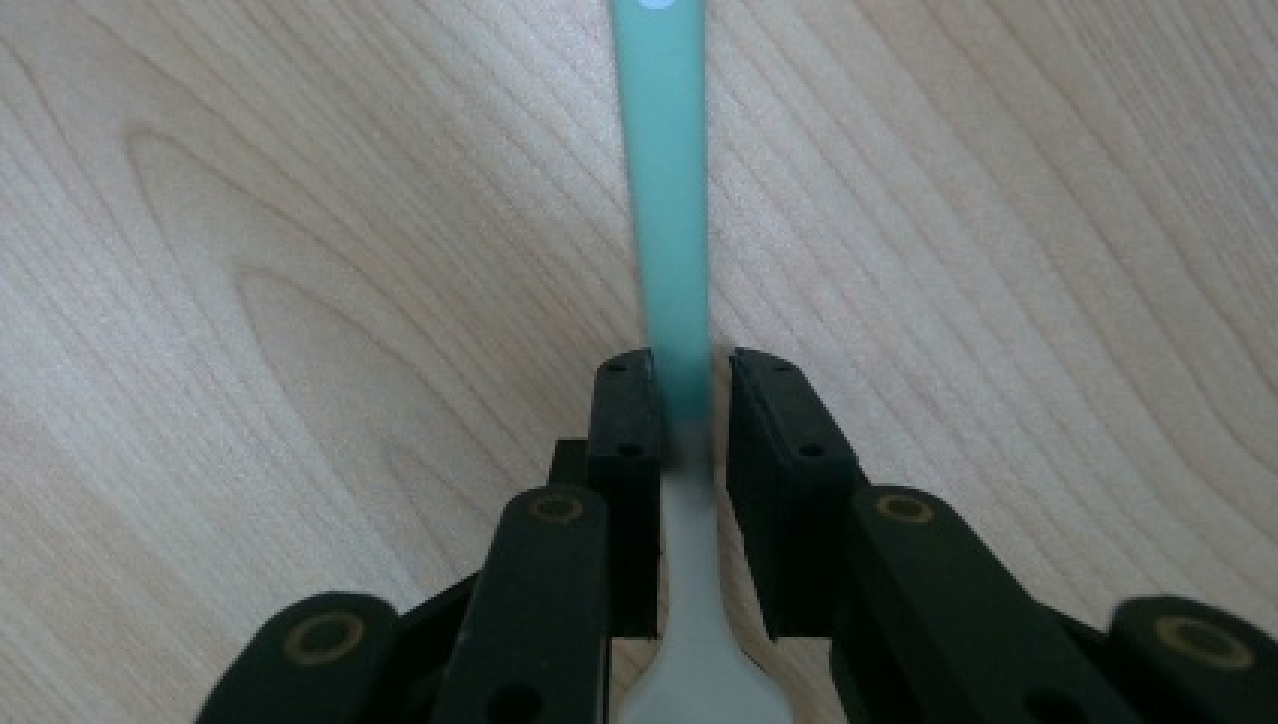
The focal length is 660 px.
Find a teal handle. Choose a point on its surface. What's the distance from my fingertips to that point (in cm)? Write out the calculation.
Where the fingertips would meet: at (689, 399), depth ≈ 11.2 cm
Teal handle: at (667, 209), depth ≈ 9.0 cm
Ahead = object depth - fingertip depth = 9.0 - 11.2 = -2.2 cm
Right of the fingertips ≈ -0.5 cm
Down from the fingertips ≈ -2.7 cm
Distance = √(ahead² + right² + down²) = √((-2.2)² + (-0.5)² + (-2.7)²) = 3.5 cm
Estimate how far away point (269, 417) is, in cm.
11.6
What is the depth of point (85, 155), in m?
0.111
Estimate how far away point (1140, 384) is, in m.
0.115
